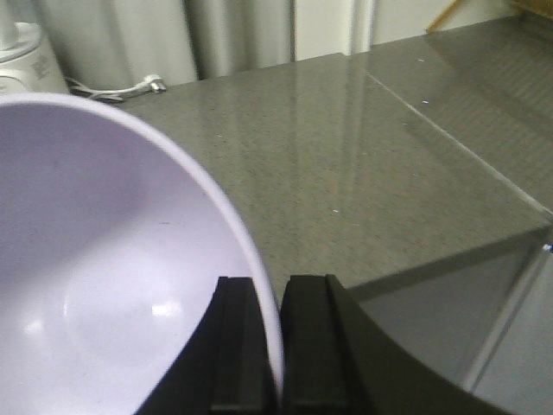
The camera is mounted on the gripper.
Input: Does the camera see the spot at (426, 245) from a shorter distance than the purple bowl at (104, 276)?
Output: Nope.
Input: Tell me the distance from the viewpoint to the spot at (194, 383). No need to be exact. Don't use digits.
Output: Seven centimetres.
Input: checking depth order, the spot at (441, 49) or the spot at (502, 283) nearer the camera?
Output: The spot at (502, 283).
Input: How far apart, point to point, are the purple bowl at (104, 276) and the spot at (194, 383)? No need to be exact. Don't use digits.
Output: Eleven centimetres.
